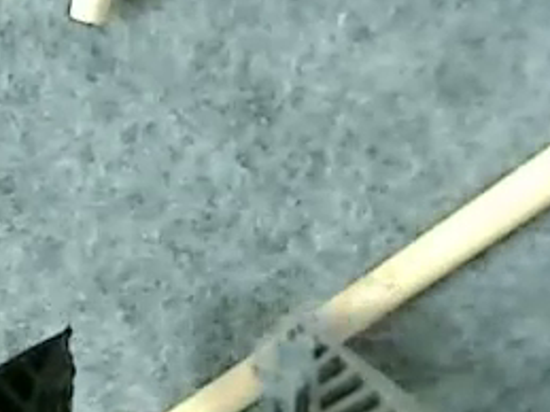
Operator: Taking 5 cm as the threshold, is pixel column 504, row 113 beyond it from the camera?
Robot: Yes.
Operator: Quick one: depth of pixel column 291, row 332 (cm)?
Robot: 12.7
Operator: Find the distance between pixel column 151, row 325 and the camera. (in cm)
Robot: 13.2
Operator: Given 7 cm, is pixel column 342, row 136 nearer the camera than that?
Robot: No.
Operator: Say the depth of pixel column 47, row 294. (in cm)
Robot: 13.3
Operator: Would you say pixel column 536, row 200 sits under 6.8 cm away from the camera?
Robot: No.
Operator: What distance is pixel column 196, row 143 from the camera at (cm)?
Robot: 12.2
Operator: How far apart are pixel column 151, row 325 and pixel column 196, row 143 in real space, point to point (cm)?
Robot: 2.8
